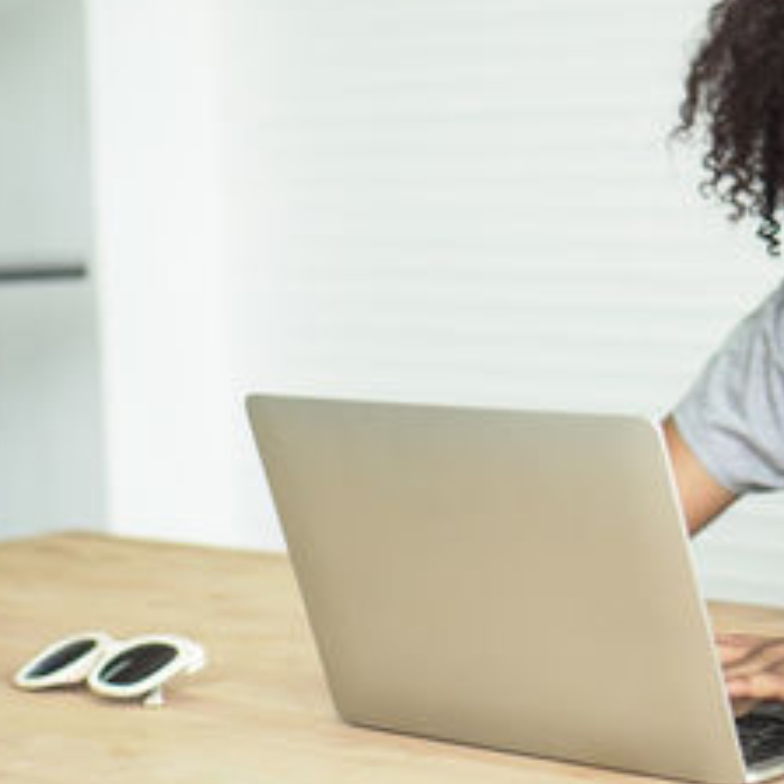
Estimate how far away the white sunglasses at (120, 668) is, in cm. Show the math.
Edges: (22, 665), (200, 671)
Real size ≈ 13.8 cm
Apparent size = √((200 − 22)² + (671 − 665)²) = 178 px
Focal length ≈ 2160 px
Depth = focal length × real size ÷ apparent size = 2160 × 13.8 ÷ 178 = 167.5 cm
